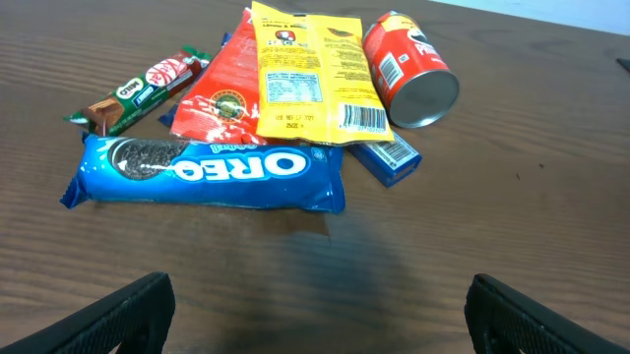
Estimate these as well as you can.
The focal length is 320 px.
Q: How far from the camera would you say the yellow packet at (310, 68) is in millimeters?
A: 263
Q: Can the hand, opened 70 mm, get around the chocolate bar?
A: Yes
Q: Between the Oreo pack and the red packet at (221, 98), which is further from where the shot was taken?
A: red packet
